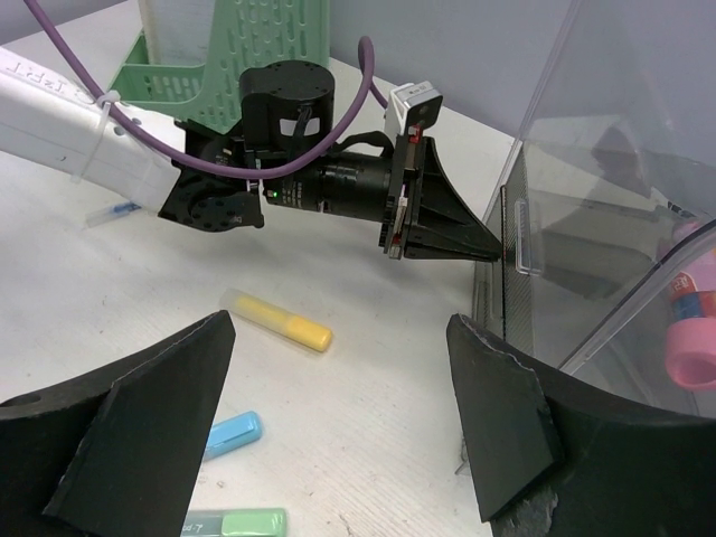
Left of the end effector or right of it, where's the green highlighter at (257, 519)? left
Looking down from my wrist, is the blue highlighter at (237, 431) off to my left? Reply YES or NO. YES.
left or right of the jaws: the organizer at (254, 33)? left
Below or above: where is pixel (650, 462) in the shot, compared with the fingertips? Below.
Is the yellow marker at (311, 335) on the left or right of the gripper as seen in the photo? left
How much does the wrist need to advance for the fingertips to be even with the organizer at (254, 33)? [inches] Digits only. 15.1
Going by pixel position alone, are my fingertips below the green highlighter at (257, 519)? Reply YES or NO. NO.
